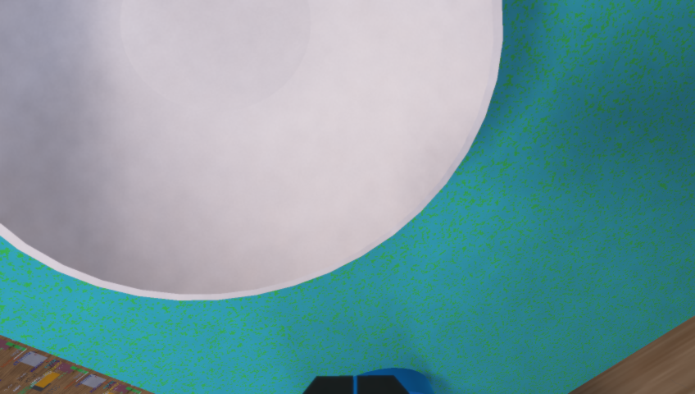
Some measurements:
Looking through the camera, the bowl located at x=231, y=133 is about 22 cm away.
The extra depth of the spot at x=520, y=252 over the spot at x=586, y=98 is 6 cm.
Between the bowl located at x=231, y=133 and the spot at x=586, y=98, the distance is 16 cm.
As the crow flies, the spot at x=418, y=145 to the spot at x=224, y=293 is 8 cm.
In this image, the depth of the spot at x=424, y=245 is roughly 31 cm.
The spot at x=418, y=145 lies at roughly 21 cm from the camera.
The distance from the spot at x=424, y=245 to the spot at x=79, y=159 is 17 cm.
